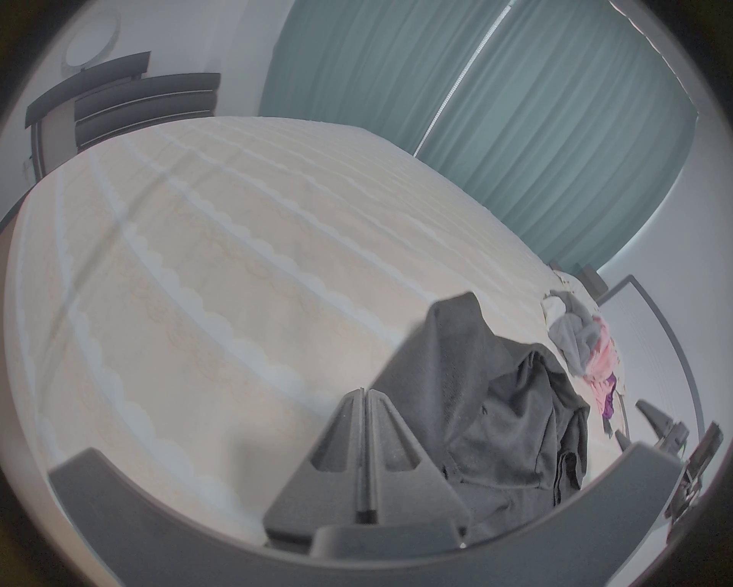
<question>For the spot at pixel (323, 253) and the spot at pixel (237, 299), which is farther from the camera?</question>
<answer>The spot at pixel (323, 253).</answer>
<question>Give the depth of the spot at pixel (223, 304) relative to the camera. No need to be exact. Spell it out.</question>
<answer>Twelve centimetres.</answer>
<question>depth of the spot at pixel (516, 195)
No need to be exact. Spell it out.</question>
<answer>One hundred seven centimetres.</answer>
<question>Can you tell how far the spot at pixel (328, 183) is from the camera? No need to be exact. Spell it out.</question>
<answer>Twenty-nine centimetres.</answer>
<question>Check which of the spot at pixel (502, 208) and the spot at pixel (310, 156) is farther from the camera.</question>
<answer>The spot at pixel (502, 208).</answer>
<question>In three-dimensional space, how far apart are the spot at pixel (516, 195) and the spot at pixel (502, 208)? No need to be exact. Spell it out.</question>
<answer>Fourteen centimetres.</answer>
<question>In three-dimensional space, how far apart are the spot at pixel (223, 304) and the spot at pixel (237, 299)? No need to be exact. Spell it out.</question>
<answer>One centimetre.</answer>
<question>how far apart the spot at pixel (323, 253) and the spot at pixel (310, 156)
No need to be exact. Spell it out.</question>
<answer>Twenty-nine centimetres.</answer>
